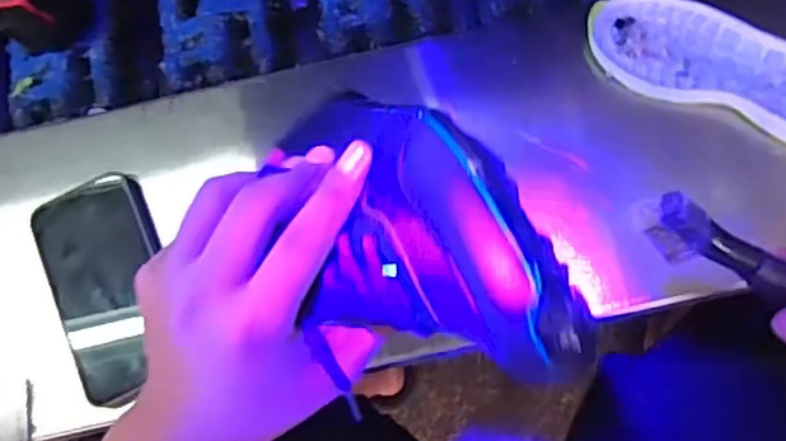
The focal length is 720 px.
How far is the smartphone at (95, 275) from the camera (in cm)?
53.5
